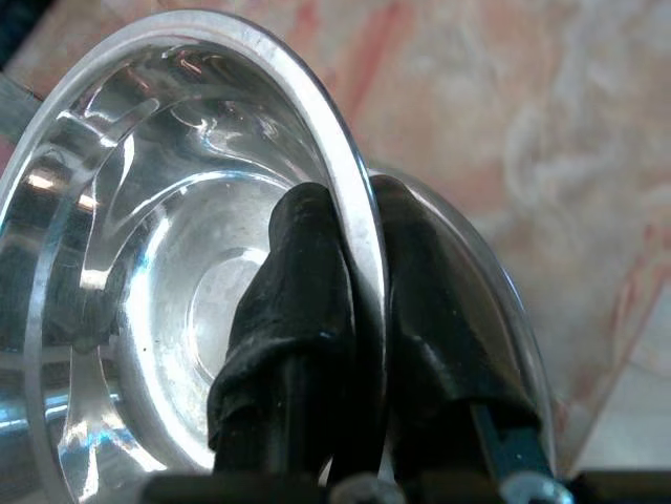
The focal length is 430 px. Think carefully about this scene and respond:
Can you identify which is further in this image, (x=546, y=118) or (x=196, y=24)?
(x=546, y=118)

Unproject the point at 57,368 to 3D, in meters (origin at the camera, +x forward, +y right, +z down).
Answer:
(0.145, -0.097, 0.043)

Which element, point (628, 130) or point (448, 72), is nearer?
point (628, 130)

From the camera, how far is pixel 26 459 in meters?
0.133

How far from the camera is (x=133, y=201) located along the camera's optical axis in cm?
15.0

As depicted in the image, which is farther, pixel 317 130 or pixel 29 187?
pixel 29 187

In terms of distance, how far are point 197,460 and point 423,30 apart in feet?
0.745

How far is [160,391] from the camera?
148 mm

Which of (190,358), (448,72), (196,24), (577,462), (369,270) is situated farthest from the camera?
(448,72)

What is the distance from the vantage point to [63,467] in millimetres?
135

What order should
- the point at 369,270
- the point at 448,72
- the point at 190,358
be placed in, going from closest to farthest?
the point at 369,270
the point at 190,358
the point at 448,72

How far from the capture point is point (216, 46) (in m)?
0.093

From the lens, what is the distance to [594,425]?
0.125 meters

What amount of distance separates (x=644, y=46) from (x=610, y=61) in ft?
0.039

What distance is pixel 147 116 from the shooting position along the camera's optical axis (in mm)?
133

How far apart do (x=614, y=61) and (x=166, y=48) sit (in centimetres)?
16.9

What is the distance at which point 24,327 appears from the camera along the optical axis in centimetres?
14.3

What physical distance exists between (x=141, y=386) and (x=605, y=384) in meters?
0.156

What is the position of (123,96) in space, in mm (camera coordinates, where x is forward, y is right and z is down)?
(126, -65, -45)

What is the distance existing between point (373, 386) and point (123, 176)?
12.5 cm

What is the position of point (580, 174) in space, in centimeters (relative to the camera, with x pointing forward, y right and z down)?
(15.6, 9.4, -2.6)

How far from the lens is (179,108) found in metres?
0.130
